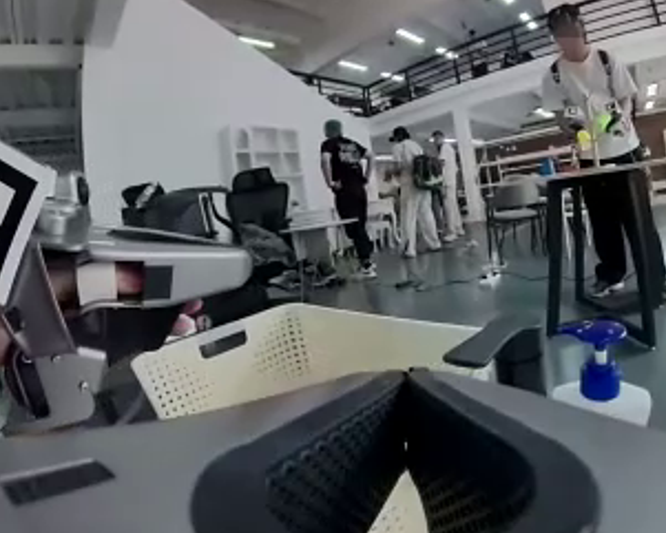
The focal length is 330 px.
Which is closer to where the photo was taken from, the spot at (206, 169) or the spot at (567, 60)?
spot at (567, 60)

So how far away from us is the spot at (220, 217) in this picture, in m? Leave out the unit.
2.60

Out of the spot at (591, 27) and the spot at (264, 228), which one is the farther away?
spot at (591, 27)

